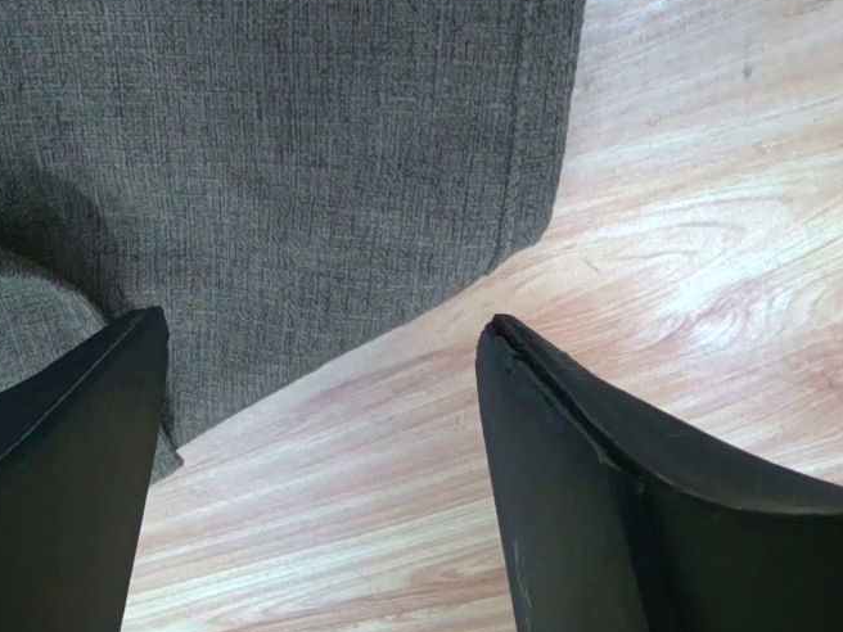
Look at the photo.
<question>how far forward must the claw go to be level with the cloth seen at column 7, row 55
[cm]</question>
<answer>Approximately 5.0 centimetres.</answer>
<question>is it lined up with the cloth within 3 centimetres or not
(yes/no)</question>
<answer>No.</answer>
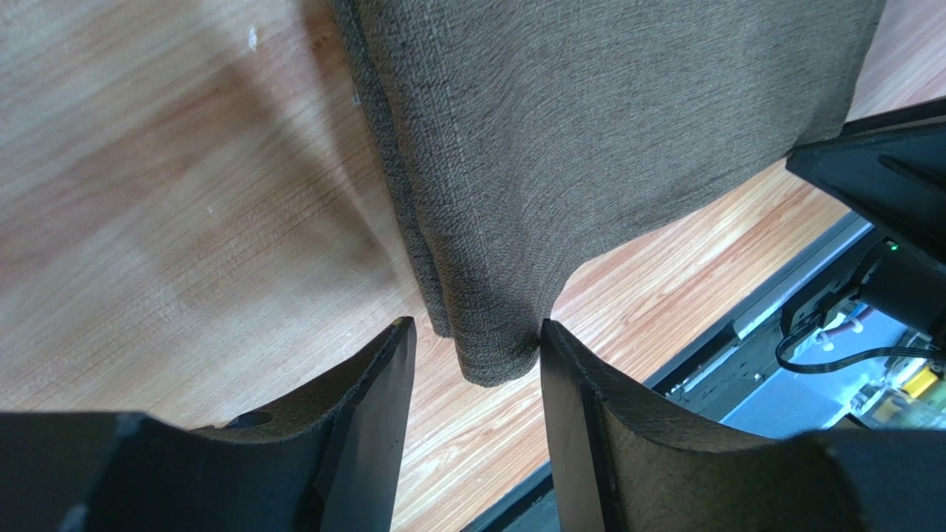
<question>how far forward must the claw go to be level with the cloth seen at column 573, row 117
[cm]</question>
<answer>Approximately 5.8 centimetres.</answer>
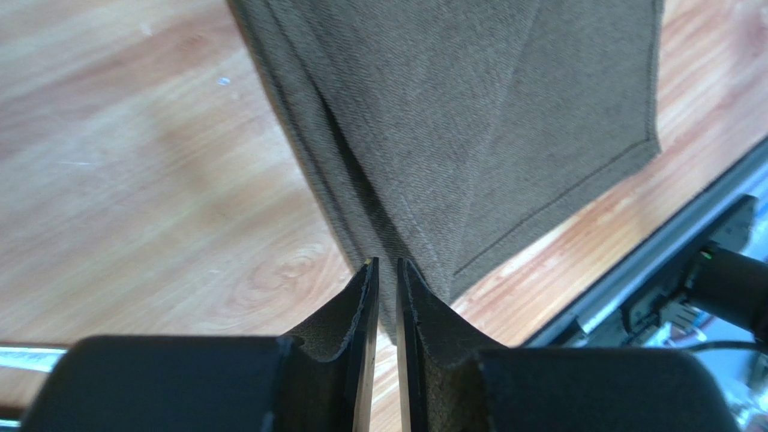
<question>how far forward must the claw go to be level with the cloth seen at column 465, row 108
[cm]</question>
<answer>Approximately 9.1 centimetres.</answer>
